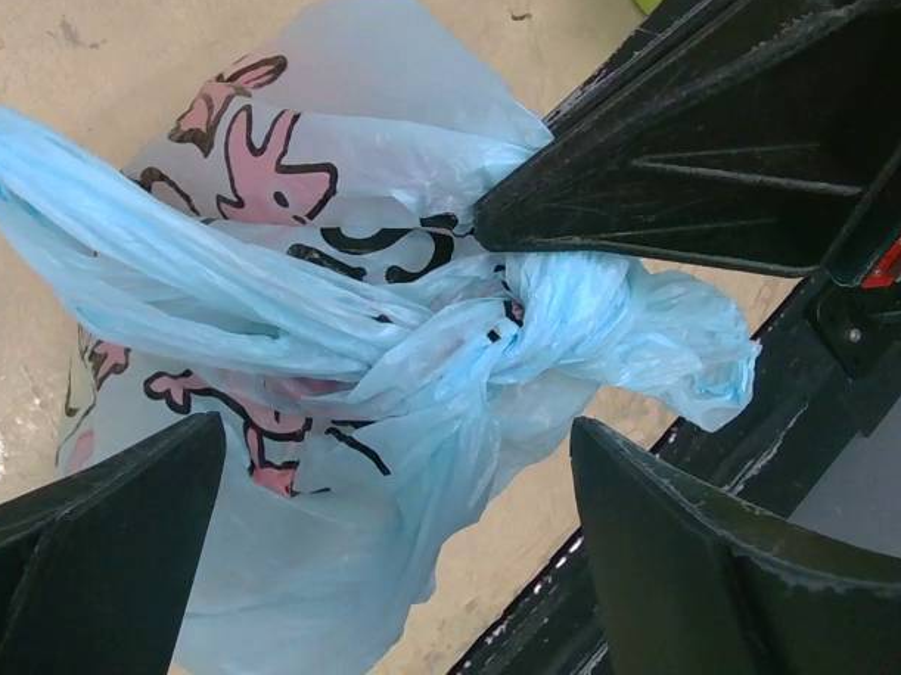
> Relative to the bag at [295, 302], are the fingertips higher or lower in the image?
lower
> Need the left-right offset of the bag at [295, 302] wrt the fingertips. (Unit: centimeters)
left by 2.1
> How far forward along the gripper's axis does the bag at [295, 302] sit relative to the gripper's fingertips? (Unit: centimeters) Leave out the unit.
1.7
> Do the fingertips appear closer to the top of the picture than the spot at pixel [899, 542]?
yes
